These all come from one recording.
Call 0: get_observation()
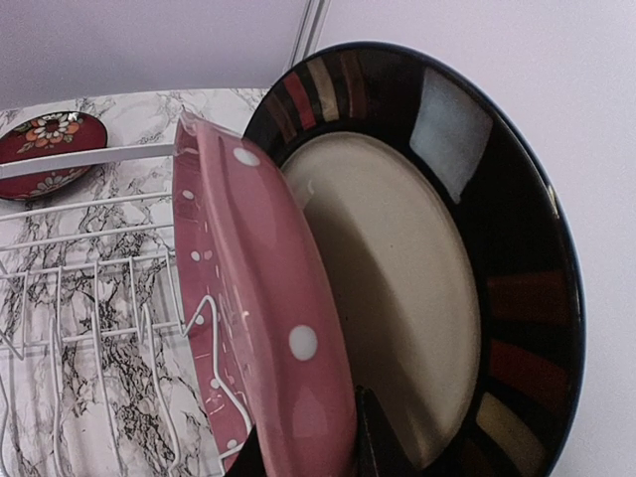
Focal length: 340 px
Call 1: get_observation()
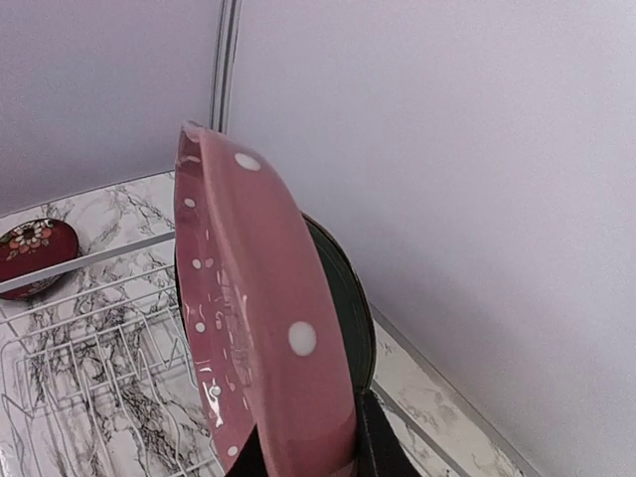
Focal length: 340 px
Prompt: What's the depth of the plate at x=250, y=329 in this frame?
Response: 2.3 inches

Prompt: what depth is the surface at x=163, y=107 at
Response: 23.3 inches

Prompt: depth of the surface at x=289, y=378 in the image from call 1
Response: 2.4 inches

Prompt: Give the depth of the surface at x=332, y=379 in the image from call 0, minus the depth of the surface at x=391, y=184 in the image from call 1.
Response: -12.5 inches

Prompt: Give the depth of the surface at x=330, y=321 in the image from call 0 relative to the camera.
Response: 2.9 inches

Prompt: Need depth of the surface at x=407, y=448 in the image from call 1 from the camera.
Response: 11.8 inches

